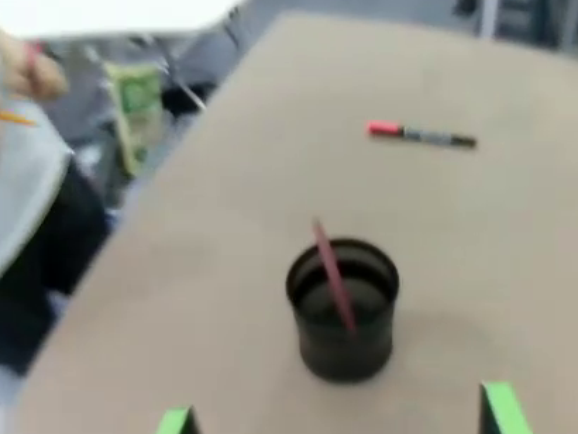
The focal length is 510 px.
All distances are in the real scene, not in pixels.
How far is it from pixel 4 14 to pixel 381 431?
131.0cm

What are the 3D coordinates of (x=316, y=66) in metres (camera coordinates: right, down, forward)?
(0.037, -0.218, 0.722)

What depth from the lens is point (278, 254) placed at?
1.685 ft

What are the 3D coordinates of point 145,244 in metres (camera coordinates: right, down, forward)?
(-0.156, 0.028, 0.543)

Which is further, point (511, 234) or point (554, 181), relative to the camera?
point (554, 181)

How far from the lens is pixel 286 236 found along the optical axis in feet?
1.728

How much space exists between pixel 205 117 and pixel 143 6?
0.446 meters

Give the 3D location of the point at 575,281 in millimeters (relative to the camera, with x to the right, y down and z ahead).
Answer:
(284, 59, 449)

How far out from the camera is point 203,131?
2.141ft

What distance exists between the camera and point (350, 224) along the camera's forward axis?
0.526 m

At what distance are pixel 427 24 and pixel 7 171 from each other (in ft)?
8.088

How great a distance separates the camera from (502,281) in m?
0.461

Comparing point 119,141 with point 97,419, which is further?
point 119,141

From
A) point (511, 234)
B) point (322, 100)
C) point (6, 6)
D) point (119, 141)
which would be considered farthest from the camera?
point (119, 141)

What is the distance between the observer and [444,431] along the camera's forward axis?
1.236 feet

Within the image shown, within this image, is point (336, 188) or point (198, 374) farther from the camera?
point (336, 188)

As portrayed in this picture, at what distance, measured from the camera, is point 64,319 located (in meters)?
0.492

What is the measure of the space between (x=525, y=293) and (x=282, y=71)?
45.9 cm

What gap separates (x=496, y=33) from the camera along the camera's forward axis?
2.446 metres

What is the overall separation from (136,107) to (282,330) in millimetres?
1556

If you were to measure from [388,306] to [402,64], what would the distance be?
18.48 inches

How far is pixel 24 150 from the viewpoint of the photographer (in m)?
0.674

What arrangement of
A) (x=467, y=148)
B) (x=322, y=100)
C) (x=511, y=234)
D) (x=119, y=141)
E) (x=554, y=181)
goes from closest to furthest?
(x=511, y=234) < (x=554, y=181) < (x=467, y=148) < (x=322, y=100) < (x=119, y=141)
